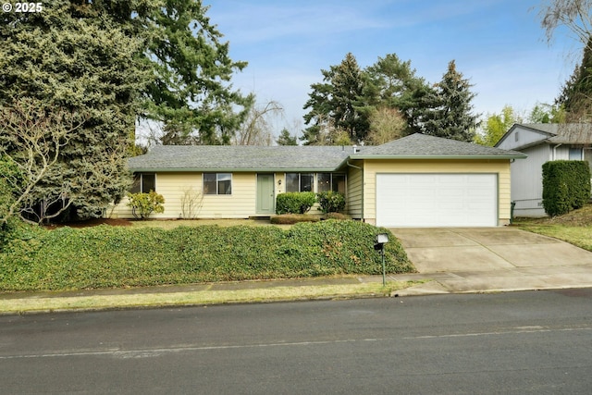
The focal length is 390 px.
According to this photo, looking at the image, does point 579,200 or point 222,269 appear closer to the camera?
point 222,269

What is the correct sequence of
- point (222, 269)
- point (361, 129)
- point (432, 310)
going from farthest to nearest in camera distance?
point (361, 129) > point (222, 269) > point (432, 310)

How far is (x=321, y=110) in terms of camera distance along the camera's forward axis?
144 ft

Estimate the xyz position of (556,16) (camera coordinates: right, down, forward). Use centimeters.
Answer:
(1089, -758, 1645)

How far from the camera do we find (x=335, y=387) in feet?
11.8

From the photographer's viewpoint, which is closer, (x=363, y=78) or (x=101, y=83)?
(x=101, y=83)

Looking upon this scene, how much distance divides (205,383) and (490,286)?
6.53 meters

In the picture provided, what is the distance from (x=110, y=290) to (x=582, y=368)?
8844 mm

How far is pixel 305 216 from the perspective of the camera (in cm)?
1609

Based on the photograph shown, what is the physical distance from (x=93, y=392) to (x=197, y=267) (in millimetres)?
6116

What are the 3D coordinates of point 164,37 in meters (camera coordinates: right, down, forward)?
(-8.27, -10.04, 24.69)

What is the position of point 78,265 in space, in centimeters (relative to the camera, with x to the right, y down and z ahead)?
(-529, 166, 956)

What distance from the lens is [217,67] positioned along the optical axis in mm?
28438

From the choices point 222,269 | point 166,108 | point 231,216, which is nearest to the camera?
point 222,269

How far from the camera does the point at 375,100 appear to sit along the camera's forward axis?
42.1 metres

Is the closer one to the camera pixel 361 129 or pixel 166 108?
pixel 166 108

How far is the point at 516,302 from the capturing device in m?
6.81

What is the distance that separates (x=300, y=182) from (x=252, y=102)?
13699 mm

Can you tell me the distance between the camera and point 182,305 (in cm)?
752

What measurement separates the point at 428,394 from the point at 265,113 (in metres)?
36.8

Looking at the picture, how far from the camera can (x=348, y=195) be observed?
18.8 m

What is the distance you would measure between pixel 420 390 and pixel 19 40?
53.4 ft

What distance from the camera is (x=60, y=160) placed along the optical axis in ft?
45.8
